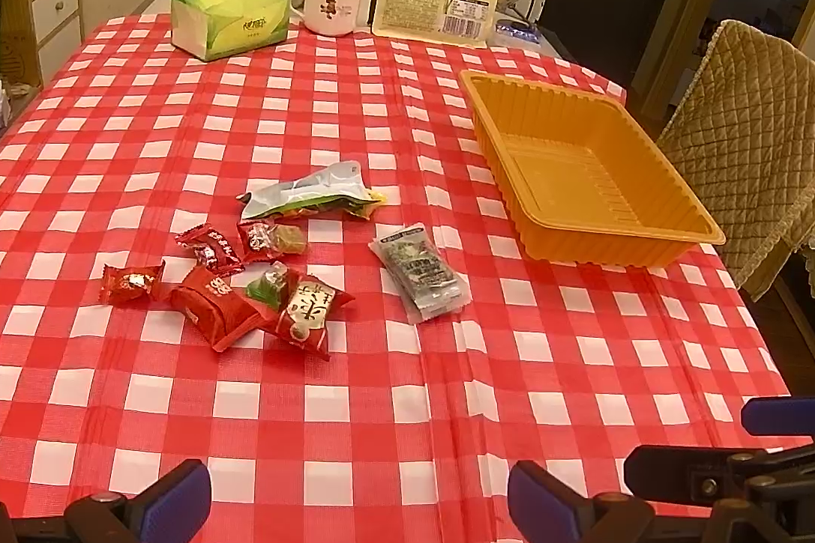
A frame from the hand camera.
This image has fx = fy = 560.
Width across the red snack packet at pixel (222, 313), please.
Approx. 3.6 centimetres.
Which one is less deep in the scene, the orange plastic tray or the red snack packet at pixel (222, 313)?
The red snack packet.
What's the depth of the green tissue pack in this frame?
Approx. 61.8 centimetres.
